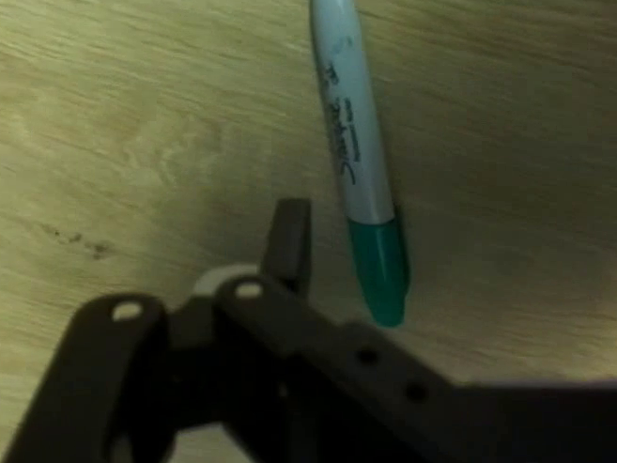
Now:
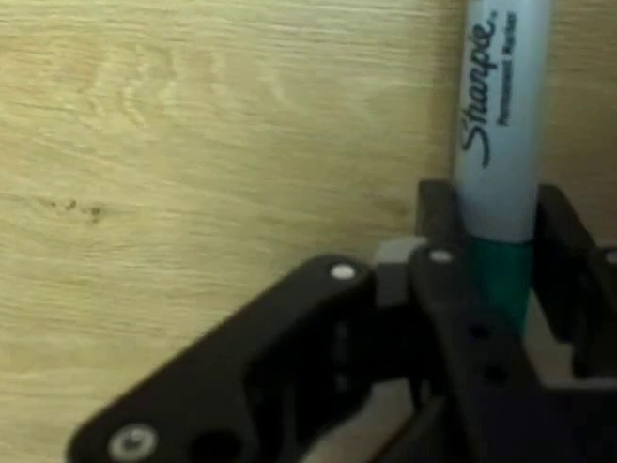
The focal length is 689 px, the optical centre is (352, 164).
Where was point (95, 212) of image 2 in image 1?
[99, 249]
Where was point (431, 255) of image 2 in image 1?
on the gripper
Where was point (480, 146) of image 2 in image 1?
moved
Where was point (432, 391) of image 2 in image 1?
on the gripper
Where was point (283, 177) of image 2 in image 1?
hidden
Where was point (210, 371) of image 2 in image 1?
on the gripper
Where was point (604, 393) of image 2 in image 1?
on the gripper
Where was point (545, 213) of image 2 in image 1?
on the gripper
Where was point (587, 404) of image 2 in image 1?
on the gripper
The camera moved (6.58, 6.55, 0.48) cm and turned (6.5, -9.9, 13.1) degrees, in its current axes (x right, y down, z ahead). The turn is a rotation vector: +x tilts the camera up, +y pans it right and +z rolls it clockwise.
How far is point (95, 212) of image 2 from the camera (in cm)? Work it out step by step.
Match in image 1: (99, 249)
Lens distortion: small
With the camera's turn undone = (99, 249) rotated by (-6.5, 9.9, -13.1) degrees = (256, 365)
Parallax in x = 256 - 95 = 161 px
Pixels from centre = 256 - 352 = -96 px
Depth = (focal length * move right - pixels from centre * move ahead) / parallax = (689 * 6.58 - (-96) * 0.48) / 161 = (4533.62 - (-46.08)) / 161 = 4579.7 / 161 = 28.4 cm
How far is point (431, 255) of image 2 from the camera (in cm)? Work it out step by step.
Match in image 1: it moves with the camera, so can't triangulate
Depth by eye: about 12.8 cm
